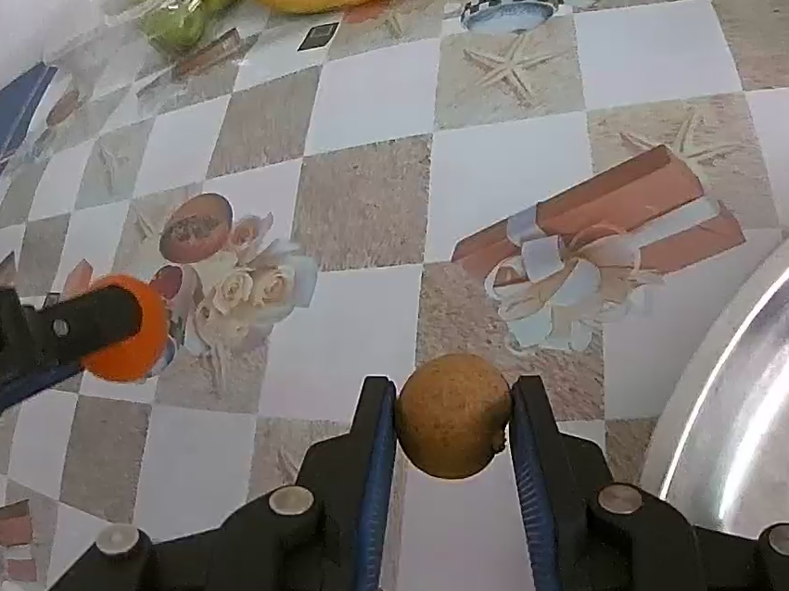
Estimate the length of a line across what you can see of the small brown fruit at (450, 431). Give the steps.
Real size ≈ 2.6 cm
Endpoints: (445, 478), (459, 354)
Size in the image = √((459 − 445)² + (478 − 354)²) = 125 px
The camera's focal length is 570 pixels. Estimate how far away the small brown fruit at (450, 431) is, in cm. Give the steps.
Depth = focal length × real size / size in the image = 570 × 2.6 / 125 = 11.9 cm
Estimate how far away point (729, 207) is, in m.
0.185
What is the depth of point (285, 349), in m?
0.224
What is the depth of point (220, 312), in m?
0.246
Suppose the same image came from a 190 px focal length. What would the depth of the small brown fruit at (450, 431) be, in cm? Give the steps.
Depth = focal length × real size / size in the image = 190 × 2.6 / 125 = 4.0 cm
